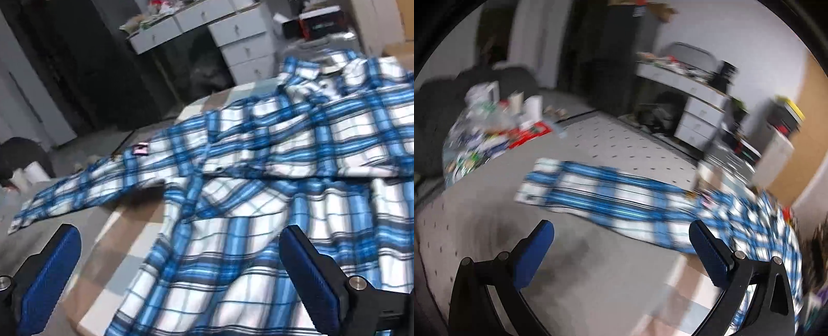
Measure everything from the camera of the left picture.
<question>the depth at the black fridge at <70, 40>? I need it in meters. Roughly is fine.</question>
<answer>1.74 meters</answer>
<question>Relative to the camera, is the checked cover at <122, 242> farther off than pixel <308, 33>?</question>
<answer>No</answer>
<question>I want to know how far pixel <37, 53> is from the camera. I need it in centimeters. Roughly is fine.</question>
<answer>198 centimeters</answer>
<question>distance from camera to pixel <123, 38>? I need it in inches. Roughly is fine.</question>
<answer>66 inches</answer>
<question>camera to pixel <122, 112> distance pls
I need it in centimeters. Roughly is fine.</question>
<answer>207 centimeters</answer>
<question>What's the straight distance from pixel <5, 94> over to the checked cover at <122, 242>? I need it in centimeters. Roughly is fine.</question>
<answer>305 centimeters</answer>
